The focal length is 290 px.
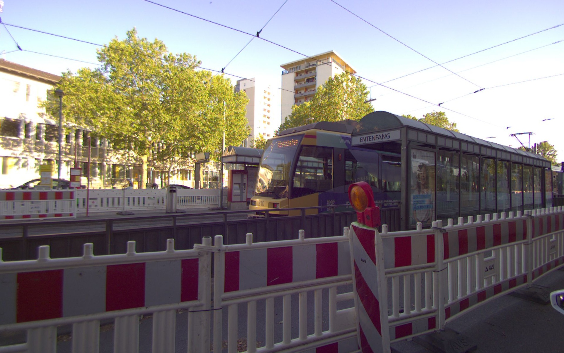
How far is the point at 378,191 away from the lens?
378 inches

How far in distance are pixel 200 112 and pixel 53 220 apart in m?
35.0

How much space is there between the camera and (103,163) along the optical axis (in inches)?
1470

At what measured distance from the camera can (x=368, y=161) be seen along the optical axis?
367 inches

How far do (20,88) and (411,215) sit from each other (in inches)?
1554

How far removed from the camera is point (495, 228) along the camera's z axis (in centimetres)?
351

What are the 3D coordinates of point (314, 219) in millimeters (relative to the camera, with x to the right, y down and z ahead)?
(526, 686, 5064)

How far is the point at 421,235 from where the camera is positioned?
7.09 metres

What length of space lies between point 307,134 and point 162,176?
45.3 metres

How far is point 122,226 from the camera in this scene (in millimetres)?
9293

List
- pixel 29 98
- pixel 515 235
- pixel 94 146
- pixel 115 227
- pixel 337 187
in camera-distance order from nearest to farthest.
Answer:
pixel 515 235 < pixel 337 187 < pixel 115 227 < pixel 29 98 < pixel 94 146

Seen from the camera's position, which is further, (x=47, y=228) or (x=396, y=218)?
(x=47, y=228)

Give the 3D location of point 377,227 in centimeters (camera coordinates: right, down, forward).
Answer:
(199, 99, 614)

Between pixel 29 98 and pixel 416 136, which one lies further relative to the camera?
pixel 29 98

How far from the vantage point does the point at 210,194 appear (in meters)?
14.8

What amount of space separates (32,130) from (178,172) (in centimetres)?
2205

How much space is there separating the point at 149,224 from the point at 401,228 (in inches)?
313

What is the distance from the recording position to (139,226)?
31.4 ft

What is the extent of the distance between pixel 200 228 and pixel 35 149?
3295 cm

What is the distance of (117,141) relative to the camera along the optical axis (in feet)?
104

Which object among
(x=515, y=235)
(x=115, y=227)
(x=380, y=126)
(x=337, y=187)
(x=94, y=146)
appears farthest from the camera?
(x=94, y=146)

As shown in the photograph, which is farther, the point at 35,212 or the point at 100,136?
the point at 100,136

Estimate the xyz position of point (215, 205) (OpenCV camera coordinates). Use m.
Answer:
(-3.51, 1.31, 14.83)
